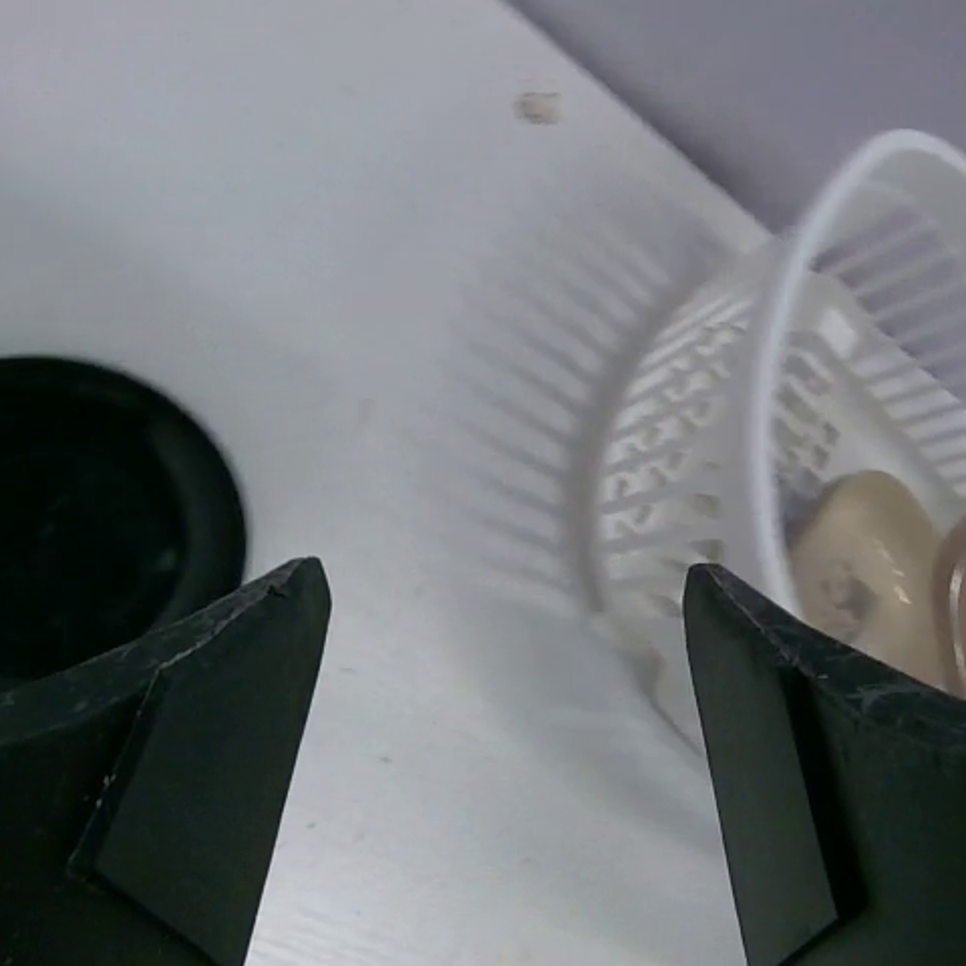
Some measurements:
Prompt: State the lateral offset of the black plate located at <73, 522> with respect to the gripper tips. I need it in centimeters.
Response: left: 18.2

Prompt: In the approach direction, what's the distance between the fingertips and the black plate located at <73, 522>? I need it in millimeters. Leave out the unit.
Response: 110

